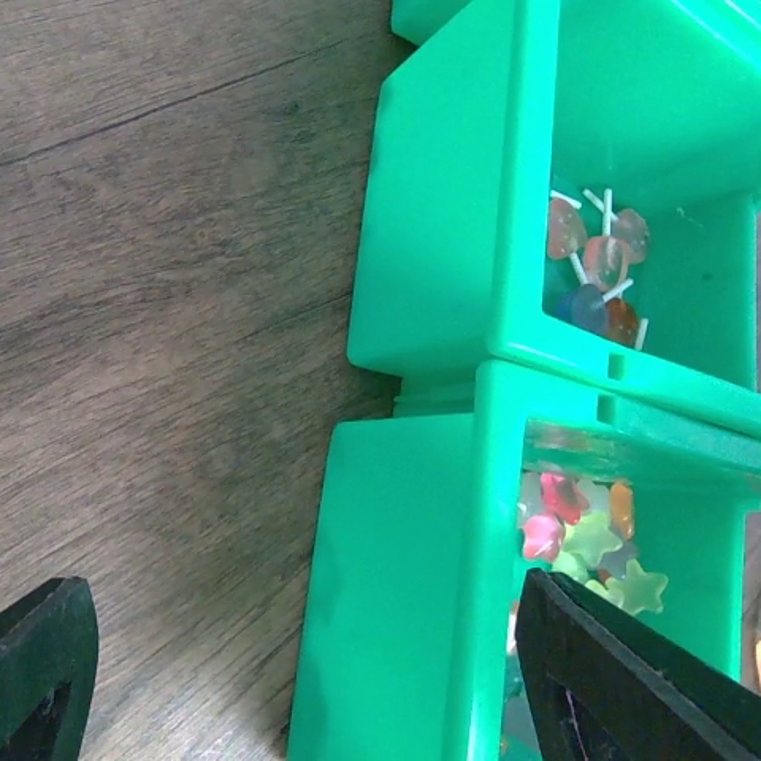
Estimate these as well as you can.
- For a straight-on approach to the bright green plastic three-compartment bin at (658, 102), what lateral and vertical repositioning does the gripper need first? Give it in cm. A rough figure will do. Write numbers in words.
- Right: twelve centimetres and up: seven centimetres
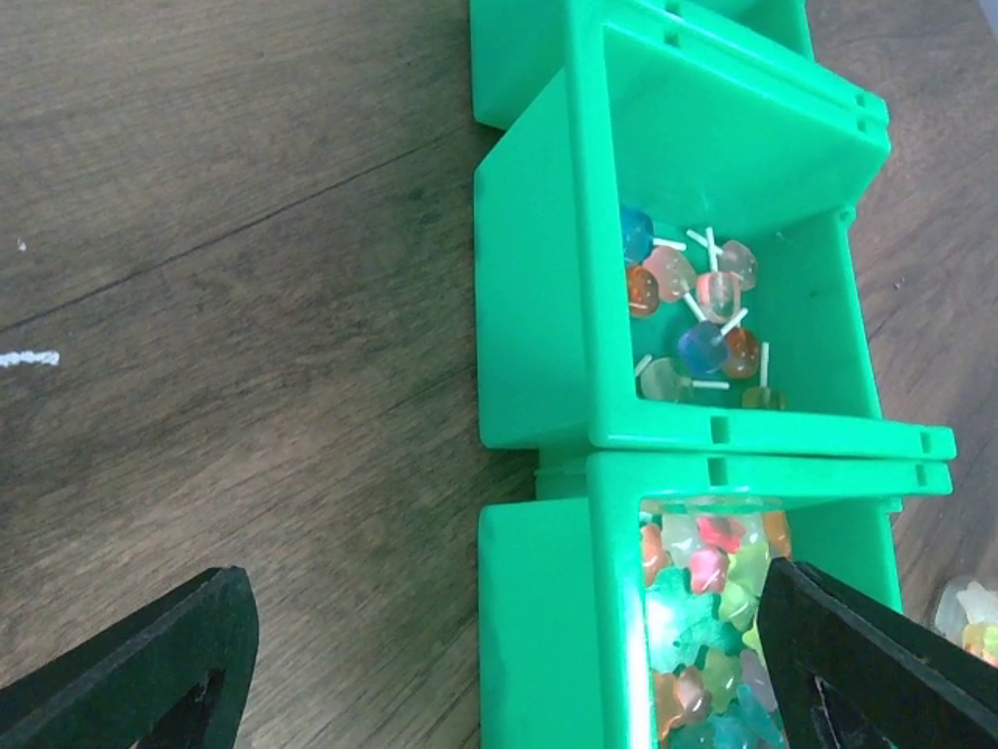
- For a straight-on approach to the bright green plastic three-compartment bin at (680, 124), what lateral and vertical repositioning does the gripper need first? Give it in cm. A rough figure will do. Write numbers in words.
- Right: six centimetres and up: six centimetres
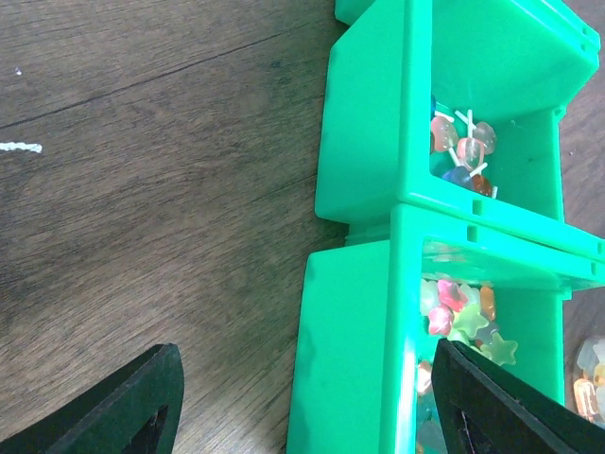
- For a straight-on approach to the bright green plastic three-compartment bin at (509, 61), what lateral and vertical repositioning does the gripper need first? Give it in cm. A rough figure will do. Write numbers in words.
- Right: eleven centimetres and up: seven centimetres
